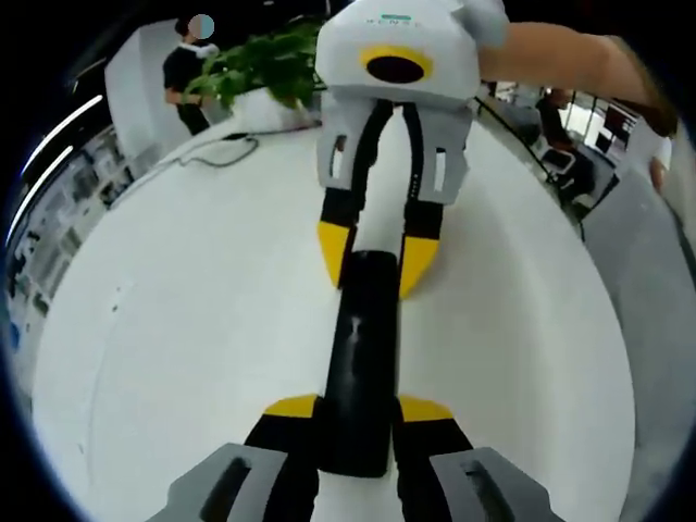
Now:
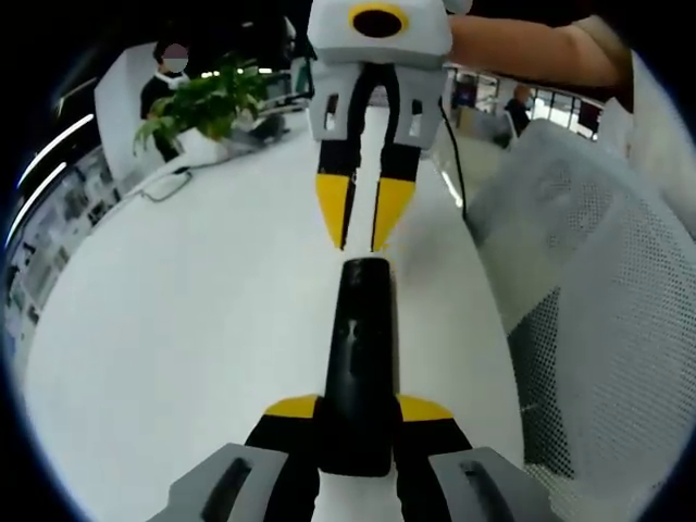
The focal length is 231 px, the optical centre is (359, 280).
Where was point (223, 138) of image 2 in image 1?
[299, 103]
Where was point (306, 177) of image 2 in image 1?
hidden
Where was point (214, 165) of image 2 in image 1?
[282, 134]
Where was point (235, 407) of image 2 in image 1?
[509, 412]
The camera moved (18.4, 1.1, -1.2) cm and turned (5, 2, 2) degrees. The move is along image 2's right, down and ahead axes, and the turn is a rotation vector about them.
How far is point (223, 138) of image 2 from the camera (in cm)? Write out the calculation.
Match in image 1: (299, 103)
Lens distortion: too large to triangulate
Estimated depth: about 43.4 cm
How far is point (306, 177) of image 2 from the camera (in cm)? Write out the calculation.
Match in image 1: hidden, so can't triangulate
Estimated depth: about 34.0 cm
